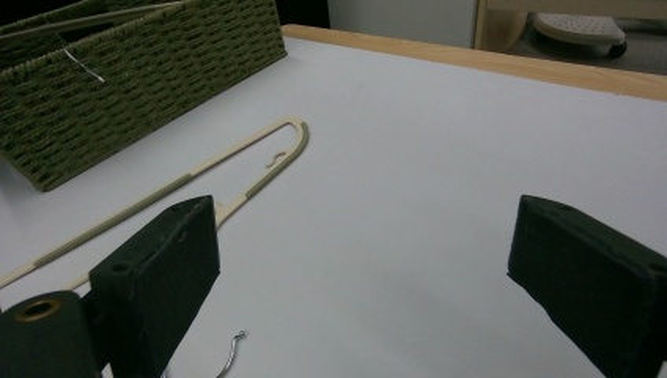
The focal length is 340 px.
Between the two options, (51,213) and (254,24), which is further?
(254,24)

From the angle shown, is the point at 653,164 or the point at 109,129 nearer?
the point at 653,164

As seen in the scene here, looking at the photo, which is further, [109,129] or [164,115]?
[164,115]

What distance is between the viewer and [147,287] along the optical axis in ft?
0.212

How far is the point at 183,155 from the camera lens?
1.259 ft

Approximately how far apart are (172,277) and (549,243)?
8.8 centimetres

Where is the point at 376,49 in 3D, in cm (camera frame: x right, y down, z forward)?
(6.9, -21.9, 53.8)

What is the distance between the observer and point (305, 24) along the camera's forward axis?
144.8 centimetres

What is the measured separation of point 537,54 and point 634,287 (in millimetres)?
1896

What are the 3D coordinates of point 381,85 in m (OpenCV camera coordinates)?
(0.060, -0.127, 0.421)

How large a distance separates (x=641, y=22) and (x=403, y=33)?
3.690 feet

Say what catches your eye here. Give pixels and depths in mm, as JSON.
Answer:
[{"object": "basket wall", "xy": [143, 71], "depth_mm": 399}]

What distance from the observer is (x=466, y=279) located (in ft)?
0.720

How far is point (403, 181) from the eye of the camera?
29.4 centimetres

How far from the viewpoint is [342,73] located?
466 mm

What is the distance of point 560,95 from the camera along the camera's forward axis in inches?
13.61

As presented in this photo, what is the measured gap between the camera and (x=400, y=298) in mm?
218

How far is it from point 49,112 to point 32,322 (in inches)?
15.58
